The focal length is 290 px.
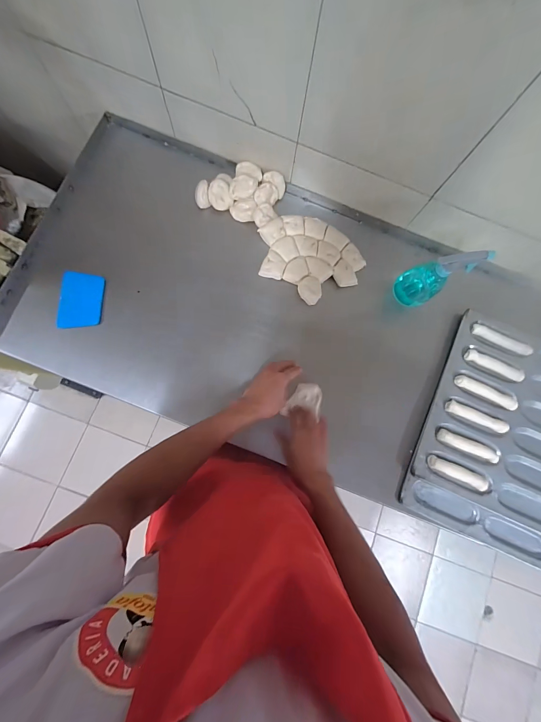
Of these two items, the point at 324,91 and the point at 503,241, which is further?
the point at 503,241

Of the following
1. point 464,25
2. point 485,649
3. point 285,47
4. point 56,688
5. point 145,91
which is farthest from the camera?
point 485,649

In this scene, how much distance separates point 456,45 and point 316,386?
544 millimetres

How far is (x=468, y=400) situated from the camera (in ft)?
2.06

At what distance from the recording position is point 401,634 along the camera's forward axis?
0.35 m

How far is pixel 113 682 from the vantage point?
155mm

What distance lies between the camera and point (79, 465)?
1.32m

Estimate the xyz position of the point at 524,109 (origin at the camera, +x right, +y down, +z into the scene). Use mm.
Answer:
(361, -357, 409)

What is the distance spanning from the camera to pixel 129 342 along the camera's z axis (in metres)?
0.64

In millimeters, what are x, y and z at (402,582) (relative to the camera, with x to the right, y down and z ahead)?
(618, 1039, 1351)

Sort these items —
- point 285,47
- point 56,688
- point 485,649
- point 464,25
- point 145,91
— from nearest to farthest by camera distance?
point 56,688 → point 464,25 → point 285,47 → point 145,91 → point 485,649

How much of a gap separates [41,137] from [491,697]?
2719 millimetres

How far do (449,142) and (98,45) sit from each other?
0.66 metres

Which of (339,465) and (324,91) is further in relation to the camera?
(339,465)

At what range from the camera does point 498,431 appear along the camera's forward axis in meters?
0.62

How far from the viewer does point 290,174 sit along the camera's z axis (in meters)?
0.67

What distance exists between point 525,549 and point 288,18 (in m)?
1.04

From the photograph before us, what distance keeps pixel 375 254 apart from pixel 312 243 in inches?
7.07

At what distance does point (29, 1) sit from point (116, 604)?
36.86 inches

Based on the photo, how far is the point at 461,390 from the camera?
0.63m

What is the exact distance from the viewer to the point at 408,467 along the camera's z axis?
62.3 cm

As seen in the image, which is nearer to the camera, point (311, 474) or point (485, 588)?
point (311, 474)

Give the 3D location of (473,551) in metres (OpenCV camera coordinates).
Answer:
(0.939, 0.881, 1.333)
